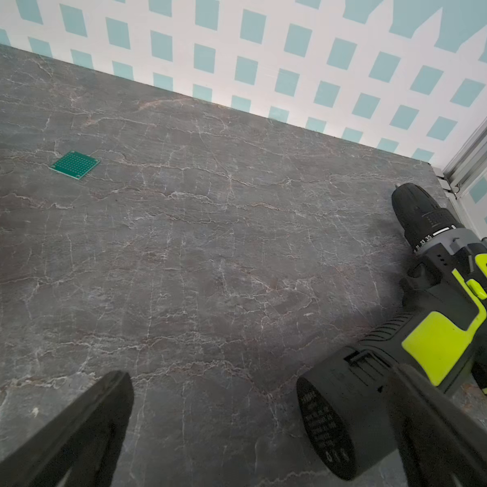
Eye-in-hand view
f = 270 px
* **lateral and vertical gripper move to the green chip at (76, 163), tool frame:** Left by 18 cm; up by 3 cm.
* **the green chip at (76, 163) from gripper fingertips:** 27 cm.
